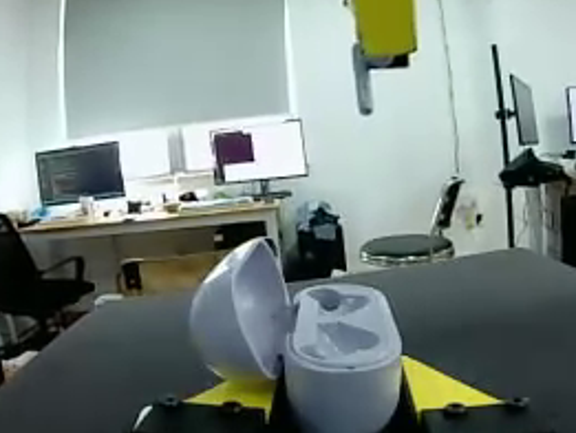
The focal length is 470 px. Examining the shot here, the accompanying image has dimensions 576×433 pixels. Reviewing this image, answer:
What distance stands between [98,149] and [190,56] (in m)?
0.843

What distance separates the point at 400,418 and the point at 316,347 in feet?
0.084

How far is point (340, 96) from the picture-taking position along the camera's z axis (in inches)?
112.78

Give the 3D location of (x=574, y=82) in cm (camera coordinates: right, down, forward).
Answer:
(194.8, -90.2, 264.7)

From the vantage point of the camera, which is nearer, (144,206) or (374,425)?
(374,425)

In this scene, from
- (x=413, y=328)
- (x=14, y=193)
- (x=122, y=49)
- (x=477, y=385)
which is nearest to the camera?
(x=477, y=385)

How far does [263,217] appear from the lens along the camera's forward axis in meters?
2.173

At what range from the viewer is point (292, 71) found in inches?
112.44

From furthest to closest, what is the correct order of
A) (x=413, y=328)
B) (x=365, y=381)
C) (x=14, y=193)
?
(x=14, y=193), (x=413, y=328), (x=365, y=381)

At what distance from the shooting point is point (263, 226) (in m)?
2.277

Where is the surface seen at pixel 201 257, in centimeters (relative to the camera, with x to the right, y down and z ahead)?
(-25.2, 12.0, 134.0)

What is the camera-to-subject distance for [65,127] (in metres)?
2.924

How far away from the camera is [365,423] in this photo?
0.300 ft

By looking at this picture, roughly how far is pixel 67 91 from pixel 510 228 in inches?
118.17

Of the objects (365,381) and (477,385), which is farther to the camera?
(477,385)

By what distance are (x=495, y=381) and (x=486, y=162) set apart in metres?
2.864

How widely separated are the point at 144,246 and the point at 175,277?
1.449m

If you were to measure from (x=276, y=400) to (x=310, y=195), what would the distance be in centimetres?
284.3

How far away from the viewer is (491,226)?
2922mm

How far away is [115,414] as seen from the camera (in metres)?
0.334

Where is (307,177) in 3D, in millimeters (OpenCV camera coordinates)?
(124, -243, 2920)

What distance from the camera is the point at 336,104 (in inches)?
113.04

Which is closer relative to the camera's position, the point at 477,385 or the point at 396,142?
the point at 477,385
